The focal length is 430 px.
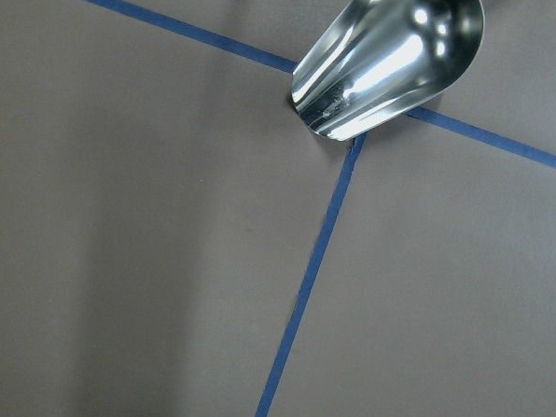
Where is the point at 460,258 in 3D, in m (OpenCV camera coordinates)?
(0.158, 0.044, 0.375)

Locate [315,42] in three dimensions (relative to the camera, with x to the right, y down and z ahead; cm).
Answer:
(3.1, -13.6, 35.5)

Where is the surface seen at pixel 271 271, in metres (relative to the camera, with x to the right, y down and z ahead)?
(-0.006, 0.053, 0.368)

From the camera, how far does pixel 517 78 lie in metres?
0.365

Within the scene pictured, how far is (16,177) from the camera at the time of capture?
350 mm

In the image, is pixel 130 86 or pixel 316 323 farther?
pixel 316 323

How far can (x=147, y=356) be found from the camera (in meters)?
0.368

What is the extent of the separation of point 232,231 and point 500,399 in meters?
0.284

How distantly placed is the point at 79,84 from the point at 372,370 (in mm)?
346

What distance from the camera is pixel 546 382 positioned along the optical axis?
0.389 meters

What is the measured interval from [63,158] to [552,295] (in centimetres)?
43.5

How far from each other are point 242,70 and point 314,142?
0.084m

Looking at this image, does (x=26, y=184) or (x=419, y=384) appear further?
(x=419, y=384)

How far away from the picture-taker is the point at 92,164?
0.353 metres

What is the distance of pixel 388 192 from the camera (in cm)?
36.7

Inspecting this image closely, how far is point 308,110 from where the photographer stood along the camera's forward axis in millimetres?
349

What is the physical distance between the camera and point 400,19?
13.09 inches

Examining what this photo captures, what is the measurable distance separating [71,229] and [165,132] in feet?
0.370

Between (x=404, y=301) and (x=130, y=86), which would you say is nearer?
(x=130, y=86)

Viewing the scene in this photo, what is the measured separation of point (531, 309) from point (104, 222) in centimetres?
37.6

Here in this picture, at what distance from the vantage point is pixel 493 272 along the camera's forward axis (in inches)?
14.88
